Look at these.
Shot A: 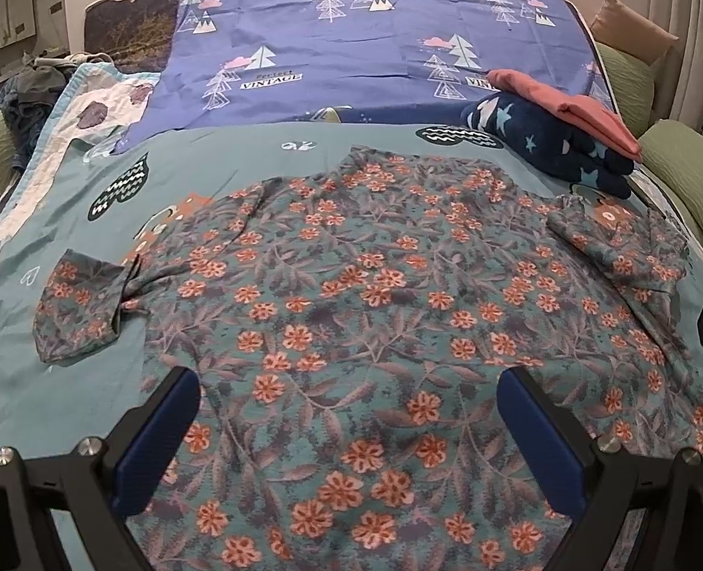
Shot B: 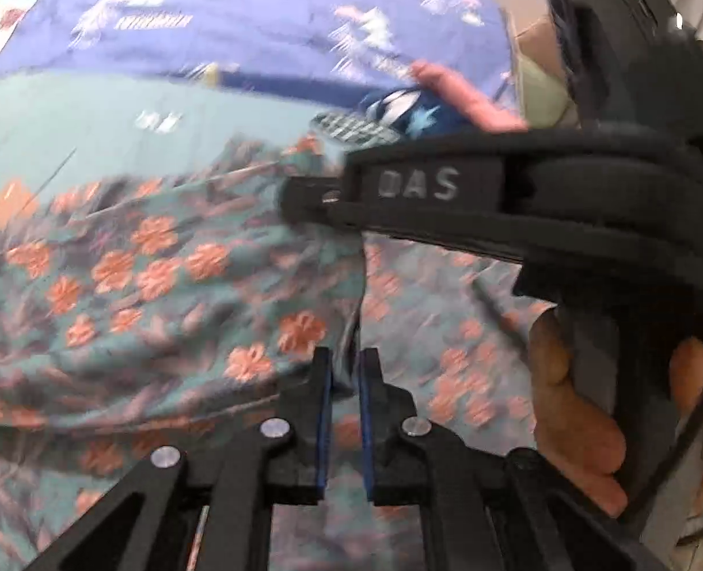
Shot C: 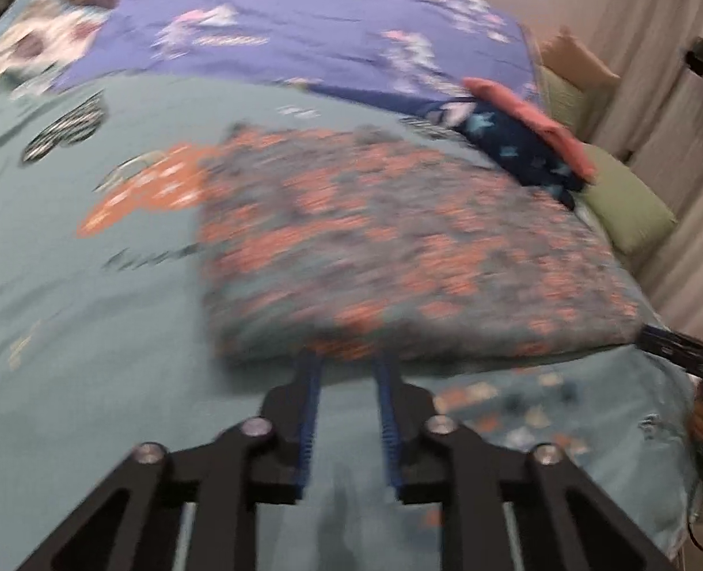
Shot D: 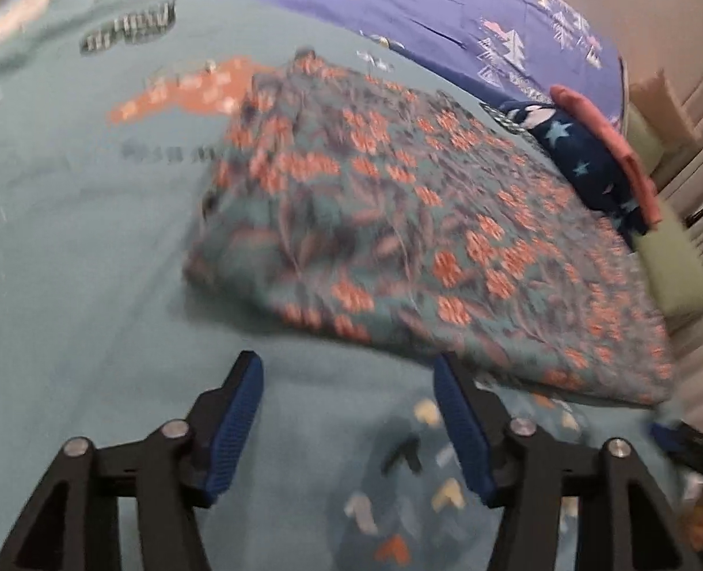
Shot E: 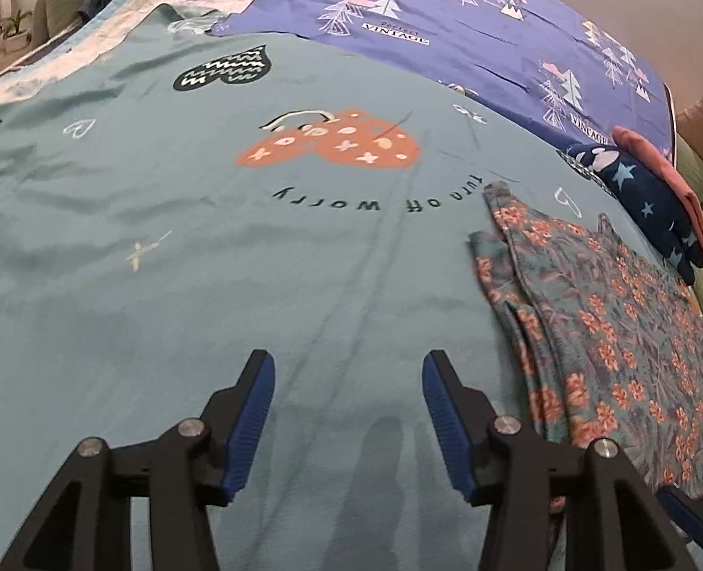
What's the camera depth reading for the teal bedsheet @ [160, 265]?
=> 7.0 inches
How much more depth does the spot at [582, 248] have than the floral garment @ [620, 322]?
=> 1.6 inches
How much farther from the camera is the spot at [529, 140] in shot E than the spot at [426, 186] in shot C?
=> 3.3 inches
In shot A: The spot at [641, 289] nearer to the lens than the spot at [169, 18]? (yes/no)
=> yes
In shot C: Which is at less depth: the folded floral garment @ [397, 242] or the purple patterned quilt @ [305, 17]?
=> the folded floral garment
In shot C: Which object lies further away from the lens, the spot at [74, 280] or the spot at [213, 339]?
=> the spot at [74, 280]
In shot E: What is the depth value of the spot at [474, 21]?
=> 30.3 inches
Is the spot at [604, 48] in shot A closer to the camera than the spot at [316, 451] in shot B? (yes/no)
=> no
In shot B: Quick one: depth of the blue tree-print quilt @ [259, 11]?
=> 23.8 inches
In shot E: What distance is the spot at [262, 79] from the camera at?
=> 16.0 inches
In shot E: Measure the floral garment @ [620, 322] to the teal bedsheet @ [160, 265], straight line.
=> 11.8 inches
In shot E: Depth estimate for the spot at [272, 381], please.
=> 4.4 inches
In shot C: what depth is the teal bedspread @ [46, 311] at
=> 6.9 inches
